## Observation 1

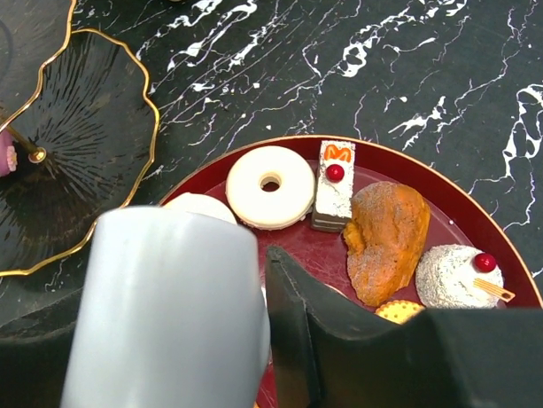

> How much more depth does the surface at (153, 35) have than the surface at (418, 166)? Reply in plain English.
The depth gap between the surface at (418, 166) and the farther surface at (153, 35) is 3.4 in.
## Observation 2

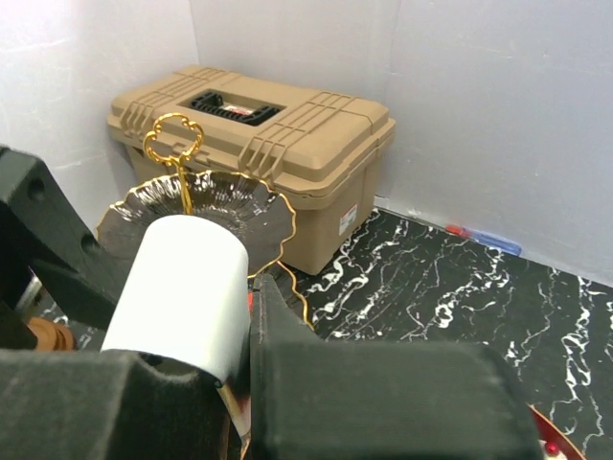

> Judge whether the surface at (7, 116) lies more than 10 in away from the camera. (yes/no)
yes
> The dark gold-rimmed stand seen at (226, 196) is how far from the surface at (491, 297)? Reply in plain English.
The surface at (491, 297) and the dark gold-rimmed stand seen at (226, 196) sit about 17.1 in from each other.
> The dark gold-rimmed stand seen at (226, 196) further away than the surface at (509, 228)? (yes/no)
no
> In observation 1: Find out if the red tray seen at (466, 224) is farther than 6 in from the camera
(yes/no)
yes
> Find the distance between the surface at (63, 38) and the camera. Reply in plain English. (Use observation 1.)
From where the picture was taken, the surface at (63, 38) is about 8.4 in away.
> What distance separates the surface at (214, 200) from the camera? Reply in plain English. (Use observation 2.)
The surface at (214, 200) is at a depth of 15.5 in.
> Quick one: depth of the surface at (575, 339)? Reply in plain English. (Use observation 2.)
The range from the camera to the surface at (575, 339) is 22.5 in.
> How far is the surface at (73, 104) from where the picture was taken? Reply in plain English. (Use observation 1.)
The distance between the camera and the surface at (73, 104) comes out to 14.2 in.
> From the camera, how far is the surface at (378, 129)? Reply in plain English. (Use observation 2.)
From the lens, the surface at (378, 129) is about 24.7 in away.
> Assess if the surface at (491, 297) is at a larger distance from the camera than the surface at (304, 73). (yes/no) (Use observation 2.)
no
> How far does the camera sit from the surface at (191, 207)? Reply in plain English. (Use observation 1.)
The surface at (191, 207) has a depth from the camera of 11.4 in.
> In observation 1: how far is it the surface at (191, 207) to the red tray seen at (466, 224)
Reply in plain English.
A straight line from the surface at (191, 207) to the red tray seen at (466, 224) would be 8.2 in long.
